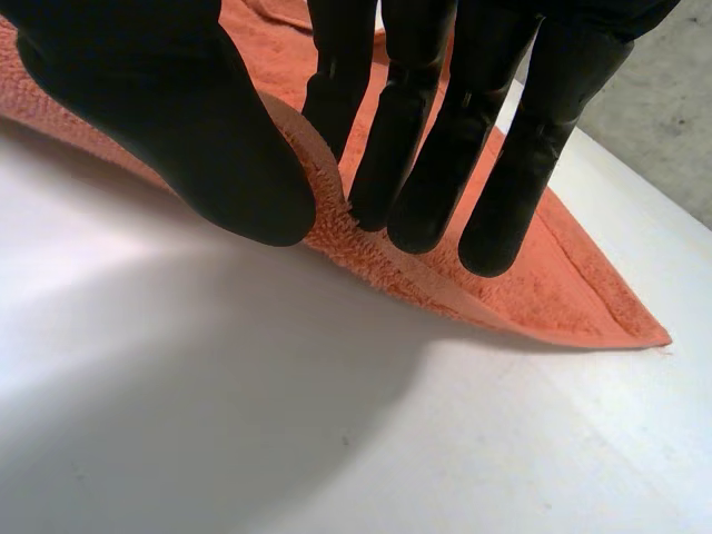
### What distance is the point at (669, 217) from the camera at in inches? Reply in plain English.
The depth is 21.4 inches.

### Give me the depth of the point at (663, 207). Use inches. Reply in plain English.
I'd estimate 21.8 inches.

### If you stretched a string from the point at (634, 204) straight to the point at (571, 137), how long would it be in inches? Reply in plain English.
Around 4.8 inches, point to point.

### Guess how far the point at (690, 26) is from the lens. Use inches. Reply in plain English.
About 20.9 inches from the camera.

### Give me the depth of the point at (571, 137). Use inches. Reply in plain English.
I'd say 23.0 inches.

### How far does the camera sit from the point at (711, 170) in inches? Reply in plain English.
Around 21.7 inches.

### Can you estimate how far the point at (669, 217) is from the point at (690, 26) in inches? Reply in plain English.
9.2 inches

